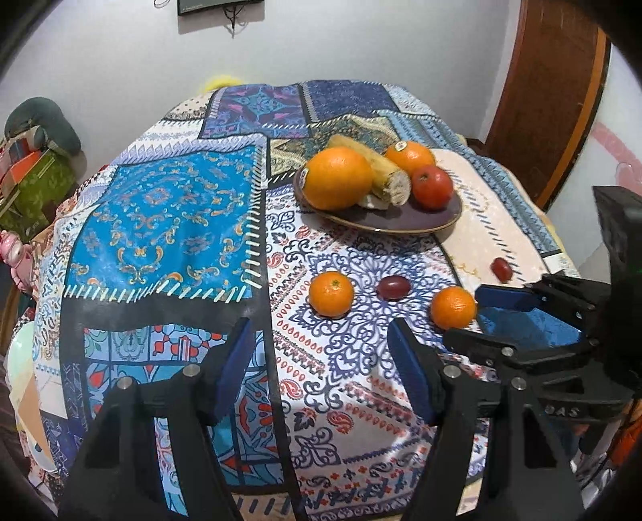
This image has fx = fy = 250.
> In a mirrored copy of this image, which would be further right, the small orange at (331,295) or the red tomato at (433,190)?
the small orange
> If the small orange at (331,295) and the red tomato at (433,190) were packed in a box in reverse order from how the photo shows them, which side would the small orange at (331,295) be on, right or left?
right
